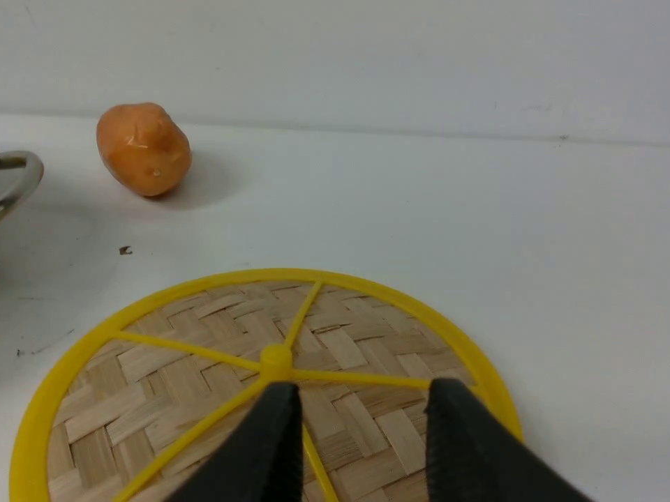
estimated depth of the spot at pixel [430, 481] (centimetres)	11.3
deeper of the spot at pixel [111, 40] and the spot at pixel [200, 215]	spot at pixel [111, 40]
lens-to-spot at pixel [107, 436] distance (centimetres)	27.1
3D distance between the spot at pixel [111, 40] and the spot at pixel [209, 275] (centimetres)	28.3
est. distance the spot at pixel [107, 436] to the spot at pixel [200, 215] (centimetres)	21.7
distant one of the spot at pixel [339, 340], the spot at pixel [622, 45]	spot at pixel [622, 45]
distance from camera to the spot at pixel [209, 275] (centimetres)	40.3
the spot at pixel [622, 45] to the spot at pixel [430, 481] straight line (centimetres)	51.2
